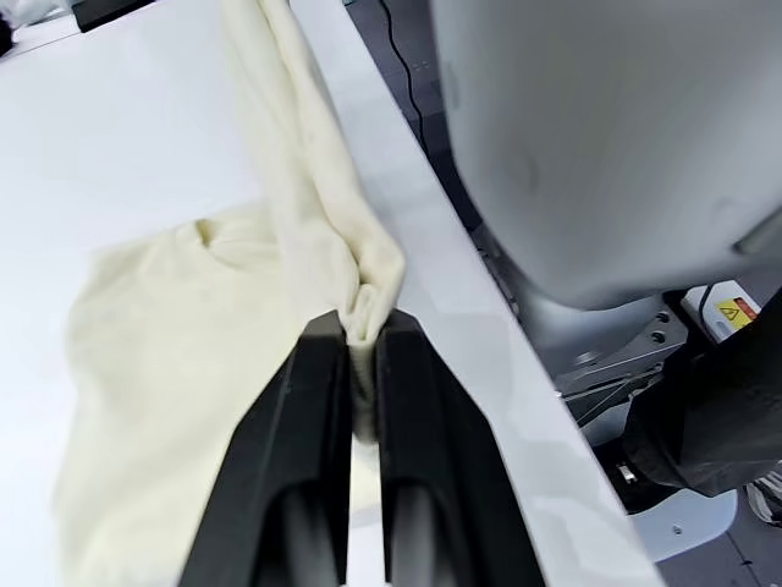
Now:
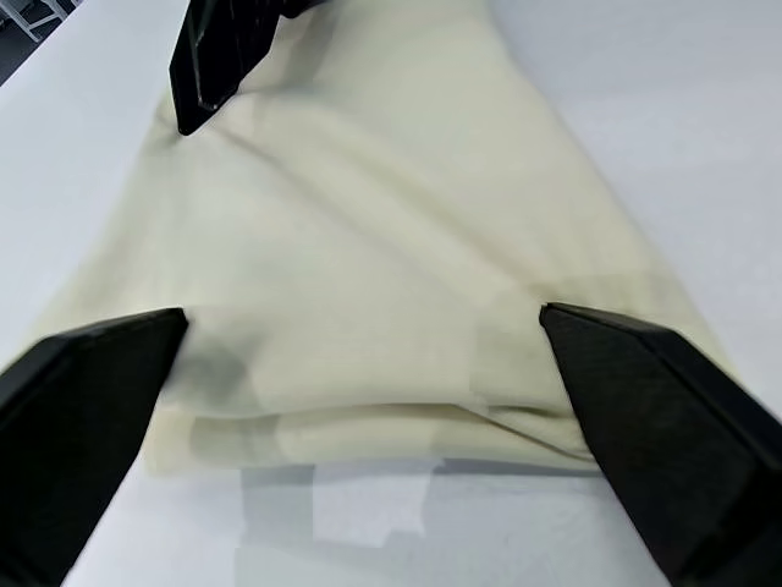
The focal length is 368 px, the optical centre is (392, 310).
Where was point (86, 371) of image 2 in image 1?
on the gripper
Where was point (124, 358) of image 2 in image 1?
on the gripper
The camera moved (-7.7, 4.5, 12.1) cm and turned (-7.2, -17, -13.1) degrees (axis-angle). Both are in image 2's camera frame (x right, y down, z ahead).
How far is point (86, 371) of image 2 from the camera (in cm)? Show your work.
Same point in image 1: it moves with the camera, so can't triangulate
Estimated depth: about 6.6 cm
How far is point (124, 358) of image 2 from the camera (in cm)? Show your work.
Same point in image 1: it moves with the camera, so can't triangulate
Estimated depth: about 7.7 cm
